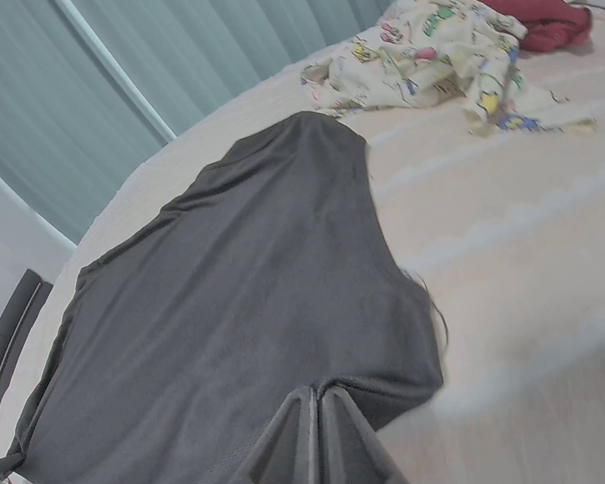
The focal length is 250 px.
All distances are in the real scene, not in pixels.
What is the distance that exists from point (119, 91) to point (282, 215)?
1709 millimetres

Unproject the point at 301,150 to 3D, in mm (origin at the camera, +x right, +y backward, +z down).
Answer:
(-2, -278, -103)

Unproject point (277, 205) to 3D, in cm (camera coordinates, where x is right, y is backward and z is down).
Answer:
(-2.3, -23.7, -3.4)

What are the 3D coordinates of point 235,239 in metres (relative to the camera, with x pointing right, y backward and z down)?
(-0.063, -0.235, -0.003)

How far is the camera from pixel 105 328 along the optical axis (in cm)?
25.6

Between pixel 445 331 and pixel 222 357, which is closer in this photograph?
pixel 445 331

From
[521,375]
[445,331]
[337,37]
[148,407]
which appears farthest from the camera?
[337,37]

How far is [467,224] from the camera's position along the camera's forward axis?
0.14 m

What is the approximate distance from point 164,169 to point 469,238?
0.84 meters

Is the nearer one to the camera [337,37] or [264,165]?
[264,165]

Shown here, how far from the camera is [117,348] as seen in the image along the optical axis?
218 millimetres

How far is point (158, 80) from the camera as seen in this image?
1.21 metres

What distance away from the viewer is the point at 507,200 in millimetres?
134

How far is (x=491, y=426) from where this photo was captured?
7.2 cm

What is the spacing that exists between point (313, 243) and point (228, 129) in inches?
22.45

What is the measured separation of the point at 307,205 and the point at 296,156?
0.300 ft

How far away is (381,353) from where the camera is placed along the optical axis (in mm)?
110

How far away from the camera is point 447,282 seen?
0.12 metres

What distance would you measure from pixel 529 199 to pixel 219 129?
29.73 inches

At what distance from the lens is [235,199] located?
287 millimetres

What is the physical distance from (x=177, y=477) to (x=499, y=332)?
0.20 meters

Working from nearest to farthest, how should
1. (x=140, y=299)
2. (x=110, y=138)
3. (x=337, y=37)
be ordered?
(x=140, y=299)
(x=337, y=37)
(x=110, y=138)

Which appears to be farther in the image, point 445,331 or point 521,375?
point 445,331
